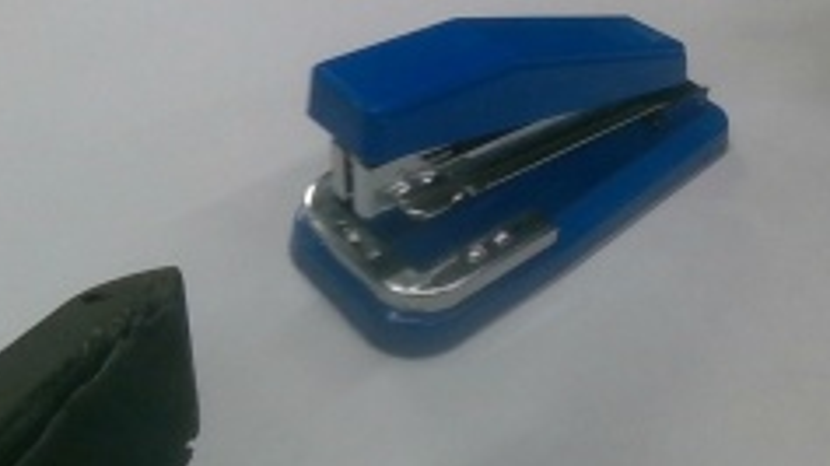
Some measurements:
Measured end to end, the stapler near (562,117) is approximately 0.115 m.
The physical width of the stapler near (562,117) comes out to 0.069 m.
